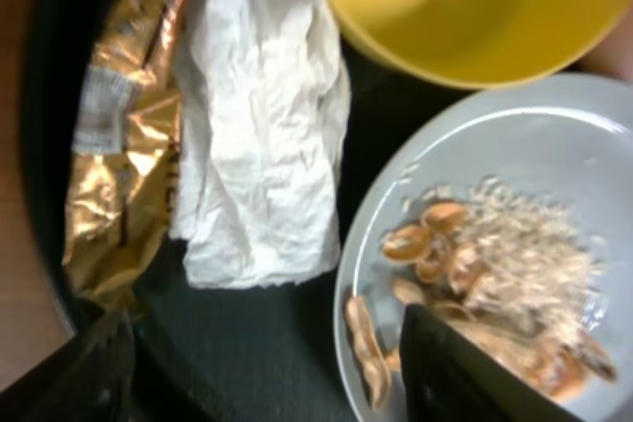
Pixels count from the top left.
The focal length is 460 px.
Relative to the gripper's fingertips, the brown-and-gold wrapper at (120,123) is positioned 0.05 m left, 0.01 m up and 0.08 m forward.
Distance from the claw tips to the white napkin at (255,123) is estimated at 0.08 m.
